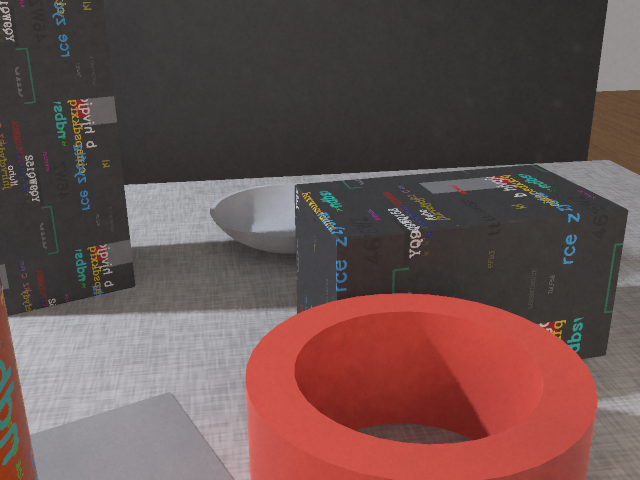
Given the point at x=290, y=322 and the point at x=603, y=393, return the one closer to the camera. -> The point at x=290, y=322
Work out how far the box at x=467, y=245 is from the point at x=42, y=462. (Unit: m) -> 0.177 metres
Who's farther from the camera here, the point at x=273, y=430 or the box at x=467, y=245? -> The box at x=467, y=245
What's the depth to the point at x=386, y=47? (Unit: m) -> 0.624 metres
The point at x=459, y=471 or the point at x=42, y=462: which one is farther away from the camera? -> The point at x=42, y=462
Please estimate how far the point at x=459, y=471 lies from the point at x=273, y=430. (Unit: m) -> 0.050 metres
Give me the range from the camera to the point at x=73, y=462. (Unit: m) -> 0.257 metres
The point at x=603, y=393 from the point at x=290, y=322, distance? (Unit: m) -> 0.138 metres
